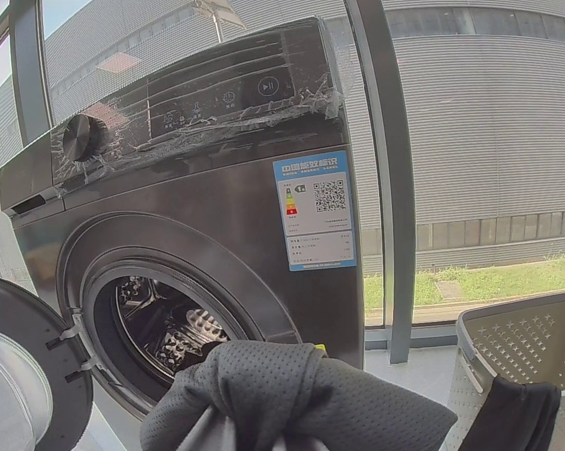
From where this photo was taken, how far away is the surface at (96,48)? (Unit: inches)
~35.7 in.

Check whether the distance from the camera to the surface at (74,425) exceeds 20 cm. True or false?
True.

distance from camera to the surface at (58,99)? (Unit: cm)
~100.7 cm.

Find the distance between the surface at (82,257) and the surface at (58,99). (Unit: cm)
~125.0 cm.

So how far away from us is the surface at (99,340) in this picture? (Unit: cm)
~38.8 cm.

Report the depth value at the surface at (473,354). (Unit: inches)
~16.4 in.

